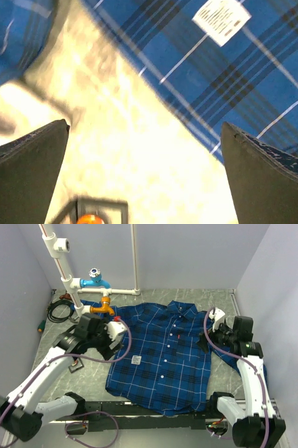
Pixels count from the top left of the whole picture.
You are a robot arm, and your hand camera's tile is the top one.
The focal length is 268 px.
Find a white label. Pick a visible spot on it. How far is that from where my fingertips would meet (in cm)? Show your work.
Where the fingertips would meet: at (142, 127), depth ≈ 14.9 cm
White label: at (221, 16), depth ≈ 30.1 cm
Forward = object depth - fingertip depth = 30.1 - 14.9 = 15.2 cm
Right of the fingertips ≈ 8.3 cm
Down from the fingertips ≈ -10.8 cm
Distance = √(forward² + right² + down²) = √(15.2² + 8.3² + (-10.8)²) = 20.4 cm
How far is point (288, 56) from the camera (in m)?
0.292
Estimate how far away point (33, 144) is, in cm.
10.7
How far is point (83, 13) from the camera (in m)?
0.336
